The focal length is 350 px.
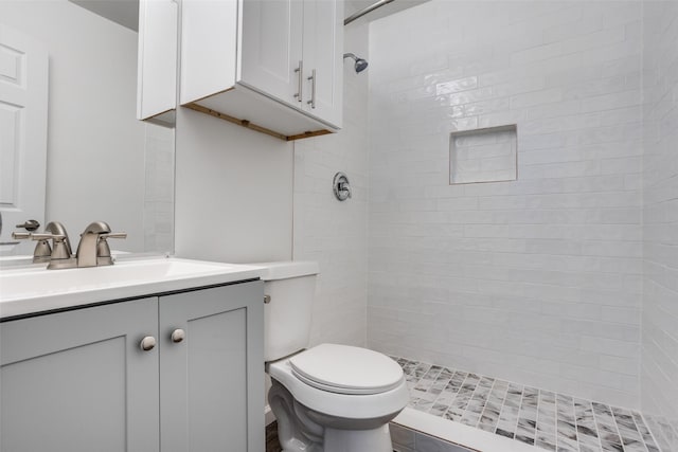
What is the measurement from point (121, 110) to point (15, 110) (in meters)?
0.30

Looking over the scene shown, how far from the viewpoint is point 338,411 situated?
1175 millimetres

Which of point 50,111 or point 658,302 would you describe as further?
point 658,302

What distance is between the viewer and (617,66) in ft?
6.23

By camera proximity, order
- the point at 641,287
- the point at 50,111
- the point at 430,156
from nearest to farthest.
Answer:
the point at 50,111 → the point at 641,287 → the point at 430,156

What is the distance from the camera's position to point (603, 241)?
6.34ft

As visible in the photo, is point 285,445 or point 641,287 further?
point 641,287

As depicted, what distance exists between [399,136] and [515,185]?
0.86 m

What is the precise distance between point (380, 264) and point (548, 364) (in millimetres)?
1201

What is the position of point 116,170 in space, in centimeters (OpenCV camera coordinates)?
(-80, -20, 124)

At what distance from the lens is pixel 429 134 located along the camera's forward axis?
8.00 ft

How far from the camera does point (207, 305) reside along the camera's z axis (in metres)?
0.94

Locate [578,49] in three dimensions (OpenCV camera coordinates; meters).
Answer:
(1.37, -1.01, 1.99)

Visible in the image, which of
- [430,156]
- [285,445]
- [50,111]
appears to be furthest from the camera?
[430,156]

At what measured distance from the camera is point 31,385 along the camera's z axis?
64 cm

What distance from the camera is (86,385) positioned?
0.71 meters

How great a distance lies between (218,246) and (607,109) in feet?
7.12

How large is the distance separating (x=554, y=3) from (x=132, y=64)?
228cm

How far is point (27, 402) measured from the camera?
63 cm

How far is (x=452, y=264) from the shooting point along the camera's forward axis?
236 centimetres

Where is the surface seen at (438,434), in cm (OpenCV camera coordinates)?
(44, 94, 156)

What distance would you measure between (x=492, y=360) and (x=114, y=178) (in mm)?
2258

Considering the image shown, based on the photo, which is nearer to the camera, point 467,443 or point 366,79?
point 467,443
